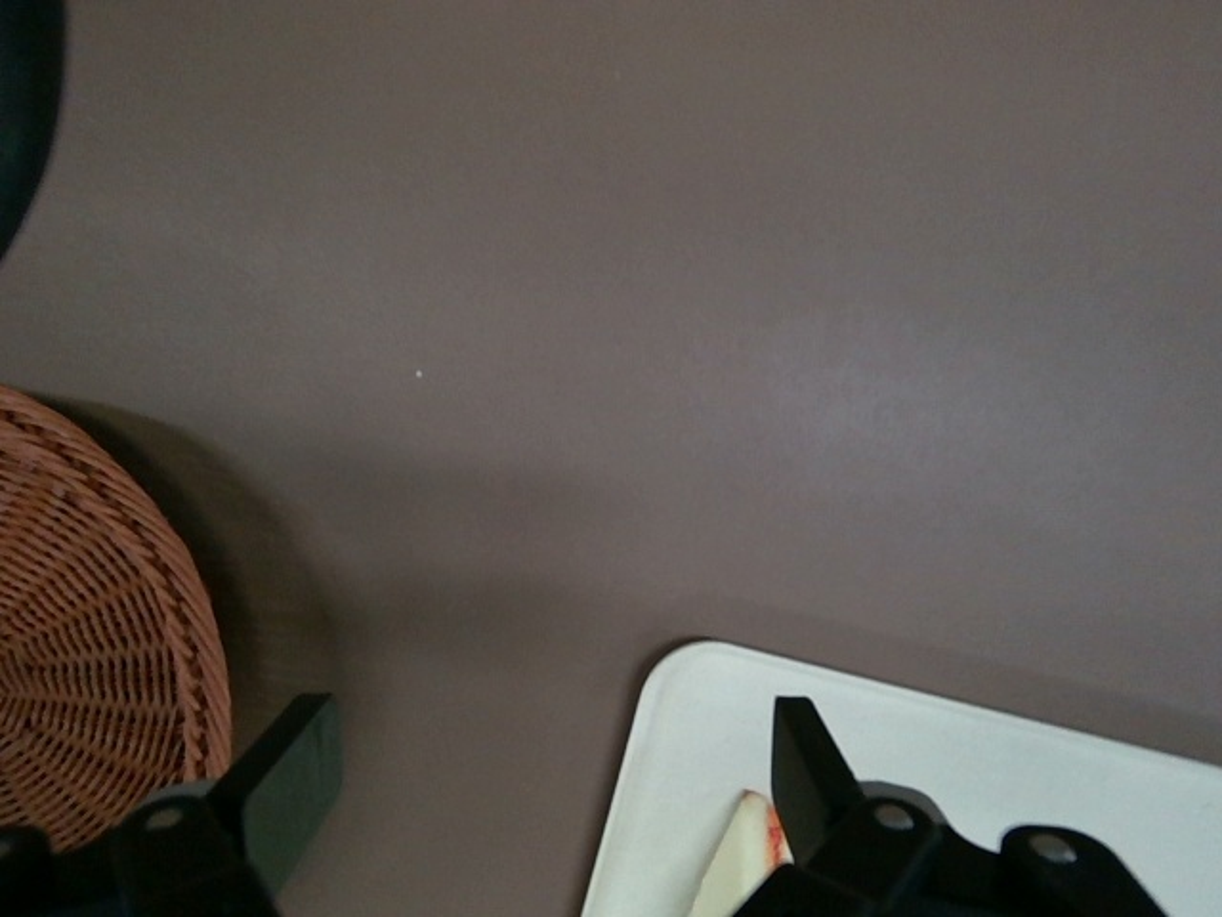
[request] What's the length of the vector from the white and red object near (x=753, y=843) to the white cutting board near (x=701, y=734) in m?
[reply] 0.059 m
